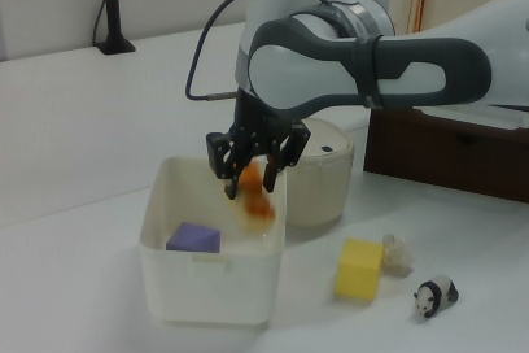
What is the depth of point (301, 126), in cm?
103.7
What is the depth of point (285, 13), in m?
0.852
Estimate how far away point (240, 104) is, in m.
0.960
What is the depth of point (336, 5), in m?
0.823
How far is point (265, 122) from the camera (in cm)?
95.6
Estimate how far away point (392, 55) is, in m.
0.711
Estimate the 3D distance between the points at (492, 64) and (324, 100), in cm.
16.8
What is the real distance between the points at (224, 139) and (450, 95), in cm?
37.0
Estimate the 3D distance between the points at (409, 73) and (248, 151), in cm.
34.4
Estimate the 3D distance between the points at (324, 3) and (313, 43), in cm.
10.8
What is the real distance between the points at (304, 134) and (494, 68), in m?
0.393
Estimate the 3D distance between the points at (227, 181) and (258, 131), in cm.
10.4
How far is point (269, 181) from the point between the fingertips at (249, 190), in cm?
2.9
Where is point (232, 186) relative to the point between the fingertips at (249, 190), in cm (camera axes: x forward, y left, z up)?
-3.3, 1.9, 0.5
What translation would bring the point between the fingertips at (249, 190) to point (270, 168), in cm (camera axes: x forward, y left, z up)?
-0.9, -2.9, 3.0
